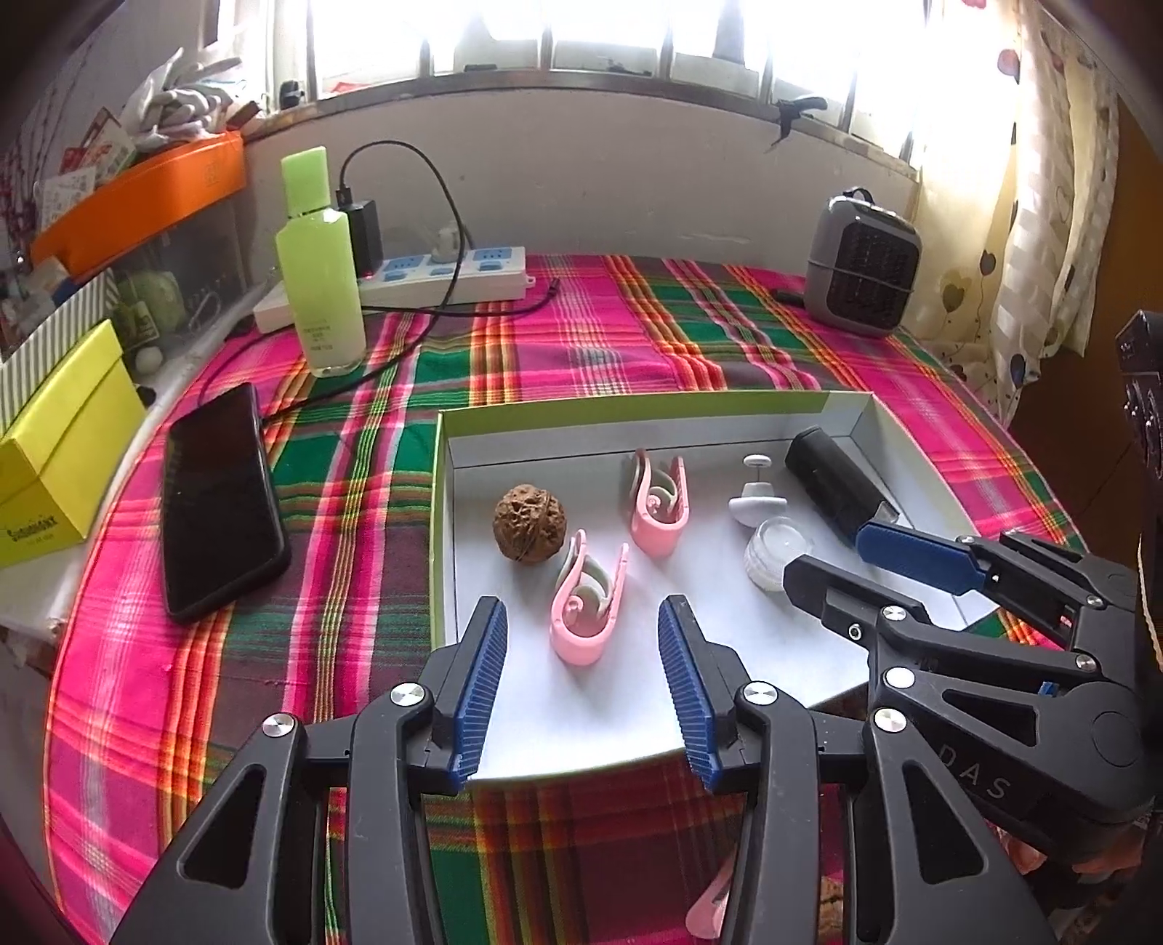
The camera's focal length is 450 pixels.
(1) Does the walnut at 530,516 fit in 50 mm of space side to side? Return a boolean.
Solution: true
(2) Compare the depth of the grey heater and the black phone; which is closer to the camera?
Solution: It's the black phone.
